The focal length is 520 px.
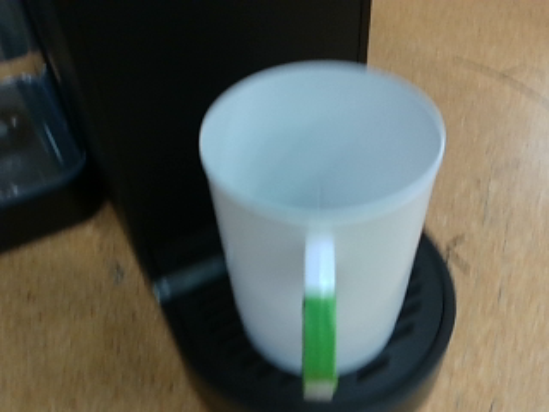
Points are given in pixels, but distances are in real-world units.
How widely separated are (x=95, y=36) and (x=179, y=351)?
11.6 cm

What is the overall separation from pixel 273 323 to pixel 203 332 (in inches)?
1.63

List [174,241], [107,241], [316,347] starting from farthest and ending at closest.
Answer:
[107,241] → [174,241] → [316,347]

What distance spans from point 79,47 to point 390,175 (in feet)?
0.37

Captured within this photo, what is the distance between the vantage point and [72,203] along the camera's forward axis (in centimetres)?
27.9

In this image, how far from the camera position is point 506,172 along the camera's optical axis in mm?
306

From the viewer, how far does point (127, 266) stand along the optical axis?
26.7 cm

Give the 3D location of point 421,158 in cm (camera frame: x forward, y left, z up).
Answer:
(16.9, -4.4, 1.5)

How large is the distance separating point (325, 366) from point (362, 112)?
9.5 cm

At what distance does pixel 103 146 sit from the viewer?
19.7 cm

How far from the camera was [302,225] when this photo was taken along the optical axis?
134 mm

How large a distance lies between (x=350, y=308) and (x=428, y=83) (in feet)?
0.84

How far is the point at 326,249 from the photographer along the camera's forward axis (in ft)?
0.43

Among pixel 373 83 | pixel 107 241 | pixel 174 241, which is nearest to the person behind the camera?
pixel 373 83

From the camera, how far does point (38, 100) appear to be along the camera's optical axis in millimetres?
313

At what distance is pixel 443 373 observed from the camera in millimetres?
221

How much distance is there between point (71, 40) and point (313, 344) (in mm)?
120

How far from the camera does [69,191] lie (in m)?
0.27

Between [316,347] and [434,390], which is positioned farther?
[434,390]

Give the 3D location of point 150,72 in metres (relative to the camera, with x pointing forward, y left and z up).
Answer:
(0.185, 0.047, 0.046)

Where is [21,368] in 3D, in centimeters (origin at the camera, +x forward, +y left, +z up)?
(23.0, 11.4, -7.1)

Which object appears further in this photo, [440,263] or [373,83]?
[440,263]

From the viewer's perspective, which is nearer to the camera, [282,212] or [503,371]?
[282,212]
